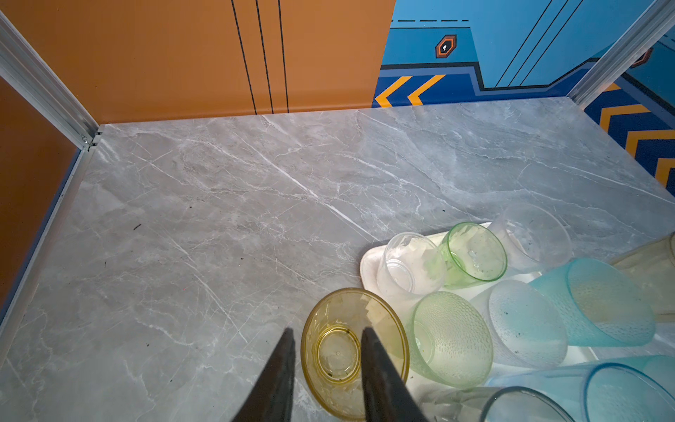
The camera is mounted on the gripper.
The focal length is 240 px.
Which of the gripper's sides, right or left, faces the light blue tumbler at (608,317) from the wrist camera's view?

right

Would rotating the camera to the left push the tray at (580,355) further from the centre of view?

yes

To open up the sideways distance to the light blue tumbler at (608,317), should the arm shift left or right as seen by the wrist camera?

left

